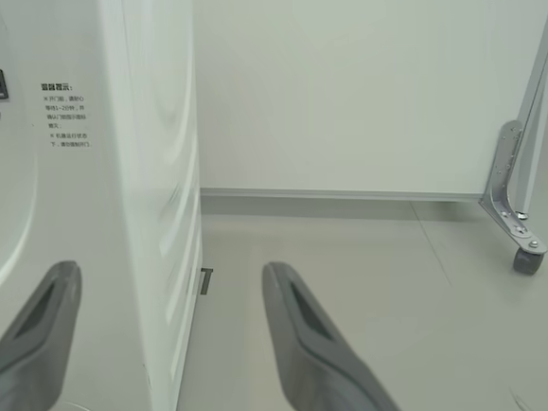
how much further is point <473, 205> than point <33, 221> from the cam
Round it. Tell me briefly.
88 cm, approximately.

Depth reading at point <382, 177>? Round it. Tell me briefly.
Roughly 105 cm from the viewpoint.

How much deeper does point <340, 108> sit in the image than point <181, 388>? Round it. Answer in a sentence.
Point <340, 108> is farther by 37 cm.

Can you tell me whether point <187, 52> or point <311, 339> is closer to the camera? Tell me briefly.
Looks like point <311, 339>.

